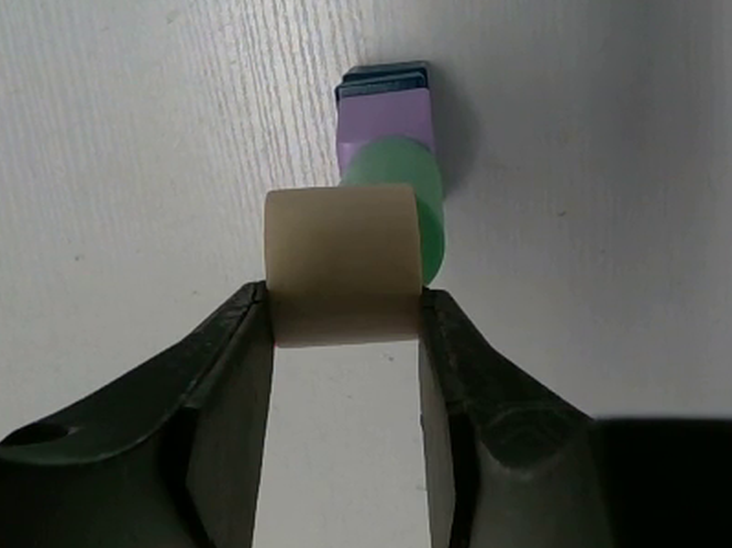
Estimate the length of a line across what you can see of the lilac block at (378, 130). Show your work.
True span ≈ 3.0 cm
Edge pixels: (336, 136), (431, 124)
Apparent span = √((431 − 336)² + (136 − 124)²) = 96 px
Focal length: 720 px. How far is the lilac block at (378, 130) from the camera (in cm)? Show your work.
Distance from the camera = focal length × true span ÷ apparent span = 720 × 3.0 ÷ 96 = 22.5 cm
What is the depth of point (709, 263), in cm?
29.1
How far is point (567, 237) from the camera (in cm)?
29.2
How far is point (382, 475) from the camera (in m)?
0.334
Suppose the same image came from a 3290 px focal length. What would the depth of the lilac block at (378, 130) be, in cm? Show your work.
Distance from the camera = focal length × true span ÷ apparent span = 3290 × 3.0 ÷ 96 = 102.8 cm
